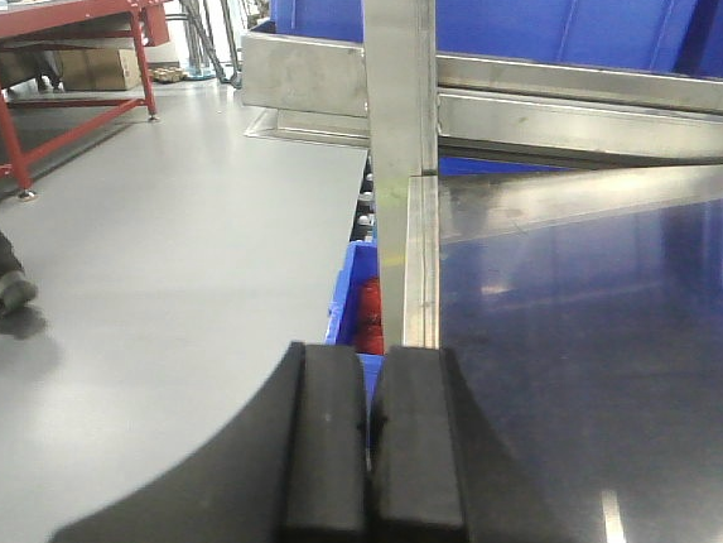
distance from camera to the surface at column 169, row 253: 211.3 cm
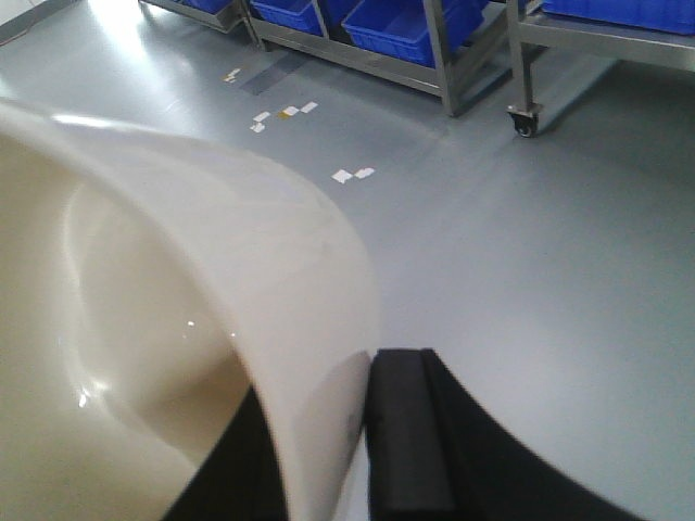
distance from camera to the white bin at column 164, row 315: 17.9 cm
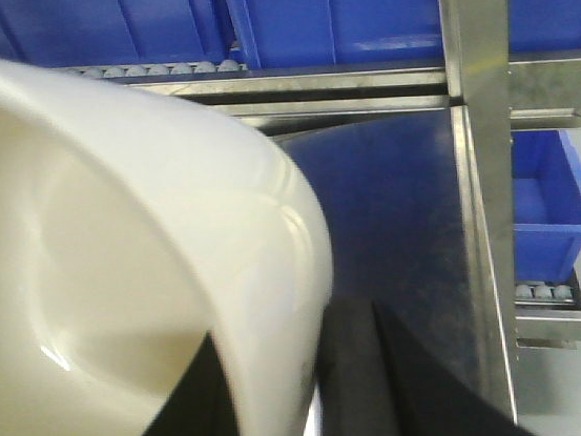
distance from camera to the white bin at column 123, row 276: 16.2 cm
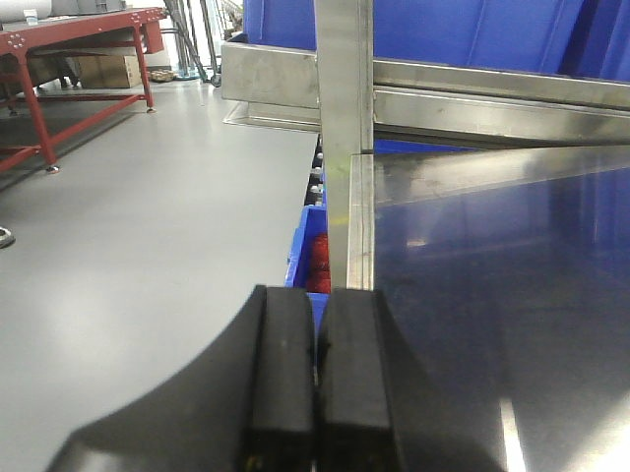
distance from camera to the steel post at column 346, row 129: 58.9 cm
